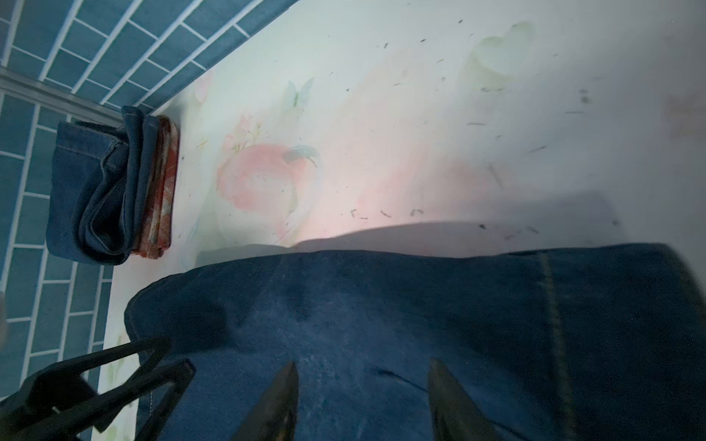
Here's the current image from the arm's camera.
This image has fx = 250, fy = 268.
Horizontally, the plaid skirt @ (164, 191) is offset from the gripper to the left.
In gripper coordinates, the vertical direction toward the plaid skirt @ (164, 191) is down.
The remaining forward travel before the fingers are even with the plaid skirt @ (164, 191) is 320 mm.
